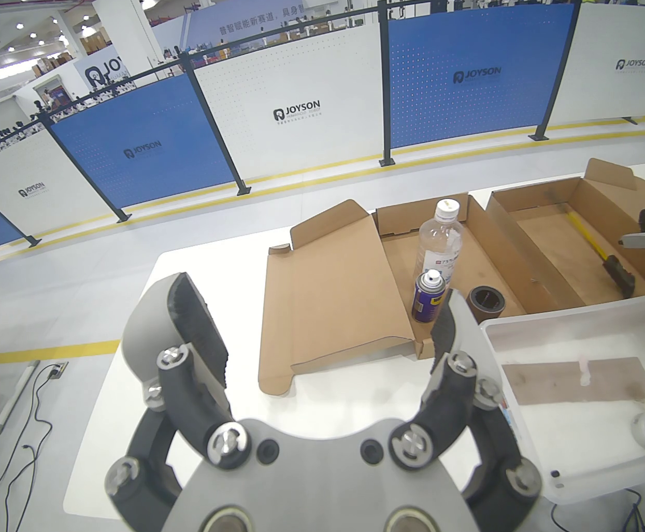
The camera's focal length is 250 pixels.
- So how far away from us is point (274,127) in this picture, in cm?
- about 224.9 centimeters
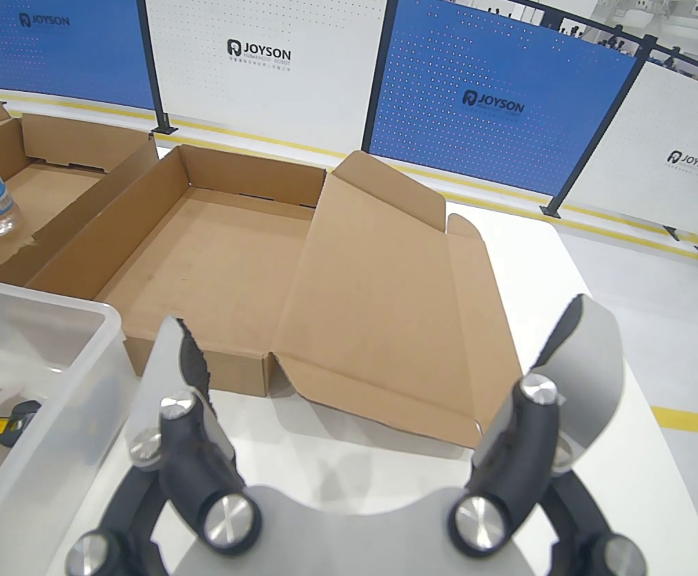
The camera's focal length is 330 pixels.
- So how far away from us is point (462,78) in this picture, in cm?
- about 201.0 centimeters
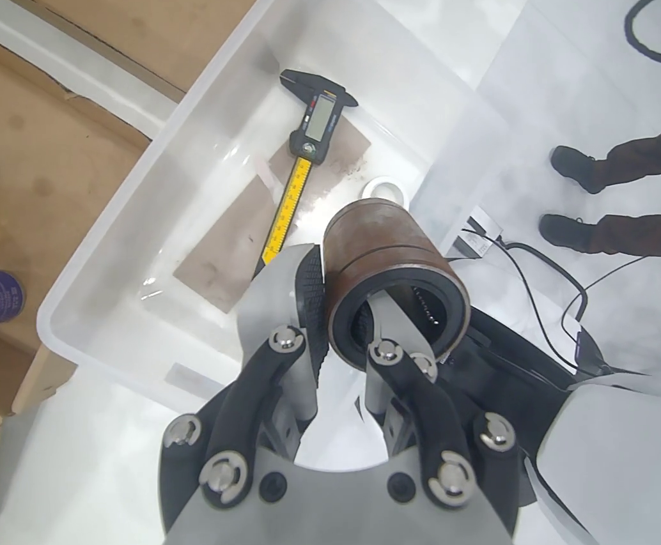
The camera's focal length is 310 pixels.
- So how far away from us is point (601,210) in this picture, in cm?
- about 122.6 centimeters
